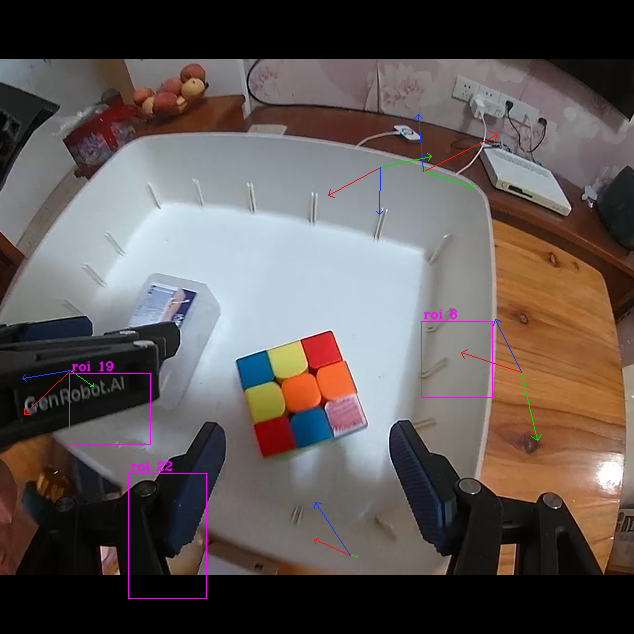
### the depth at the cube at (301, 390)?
0.144m.

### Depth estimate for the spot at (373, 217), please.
0.240m.

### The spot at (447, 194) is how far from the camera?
0.195m.

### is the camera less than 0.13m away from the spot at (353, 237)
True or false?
False.

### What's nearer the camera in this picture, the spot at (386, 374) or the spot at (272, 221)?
The spot at (386, 374).

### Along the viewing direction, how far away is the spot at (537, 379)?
0.204m.

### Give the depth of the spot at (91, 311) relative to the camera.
0.222m.

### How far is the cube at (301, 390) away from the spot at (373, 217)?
0.162m.

